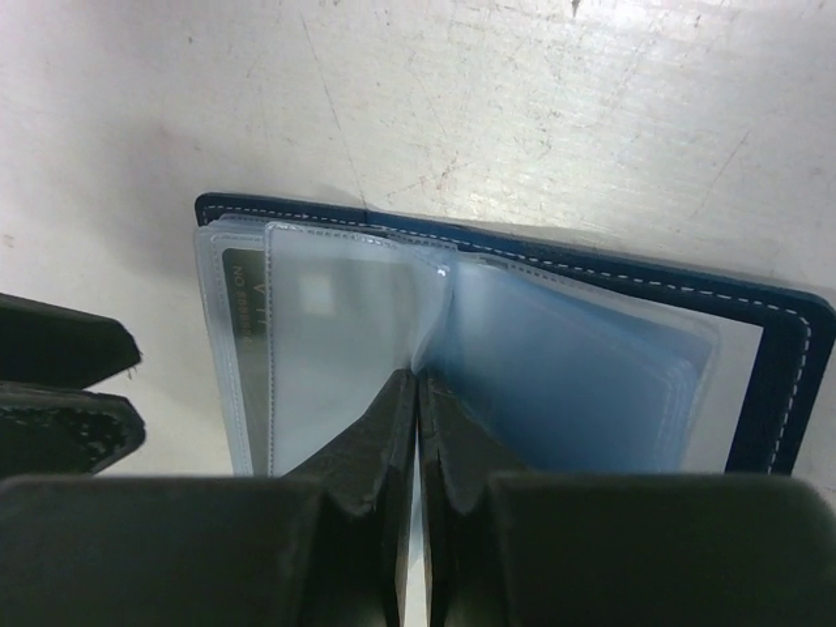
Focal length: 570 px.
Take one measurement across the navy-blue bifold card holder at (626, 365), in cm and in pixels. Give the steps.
Physical size: about 15.4 cm
Opposite edges: (209, 332), (821, 379)
Size in pixels = sqrt((821 - 209)^2 + (379 - 332)^2) = 614 px
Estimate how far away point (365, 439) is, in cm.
9.4
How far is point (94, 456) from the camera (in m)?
0.123
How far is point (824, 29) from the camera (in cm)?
8.8
